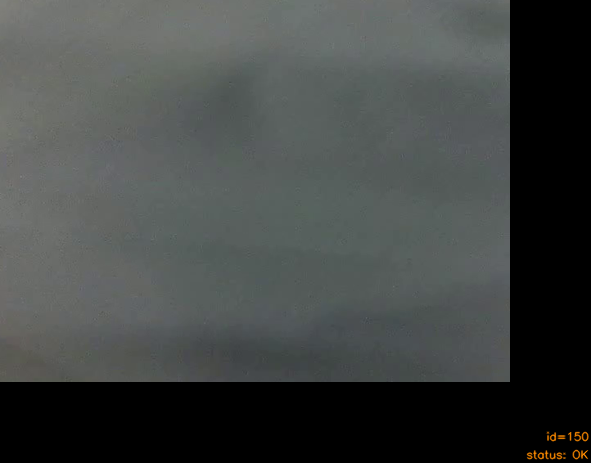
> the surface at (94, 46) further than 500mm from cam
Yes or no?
No
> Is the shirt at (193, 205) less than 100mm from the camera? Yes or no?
No
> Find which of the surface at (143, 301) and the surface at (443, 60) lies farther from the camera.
surface at (143, 301)
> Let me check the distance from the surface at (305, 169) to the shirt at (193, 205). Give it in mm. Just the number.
36
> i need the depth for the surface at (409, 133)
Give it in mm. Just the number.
212
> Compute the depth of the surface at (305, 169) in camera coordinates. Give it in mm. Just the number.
219
